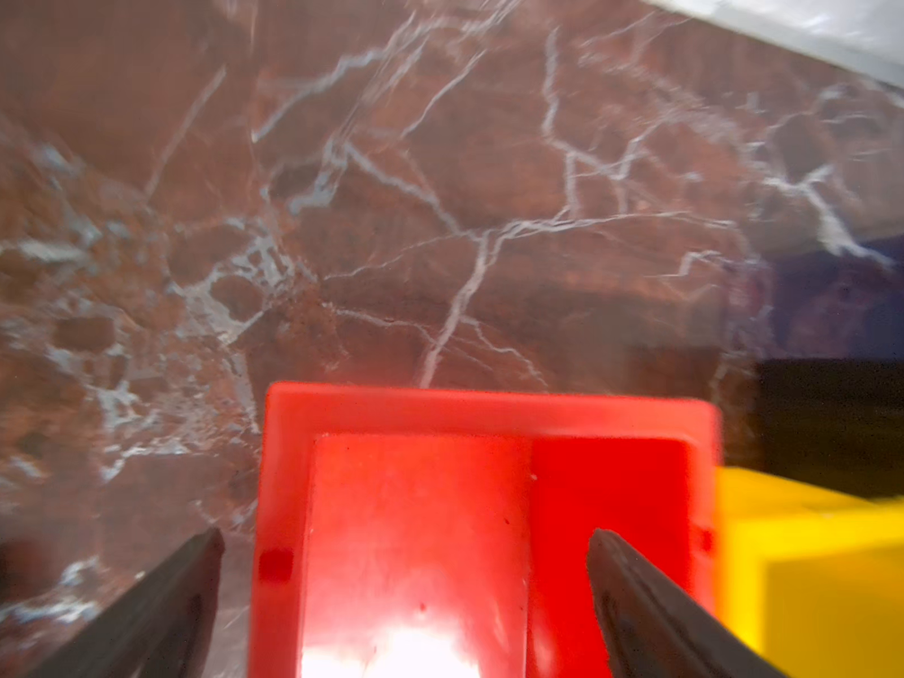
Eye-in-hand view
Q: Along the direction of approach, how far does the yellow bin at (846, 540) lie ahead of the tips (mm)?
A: 12
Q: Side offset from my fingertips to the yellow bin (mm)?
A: right: 132
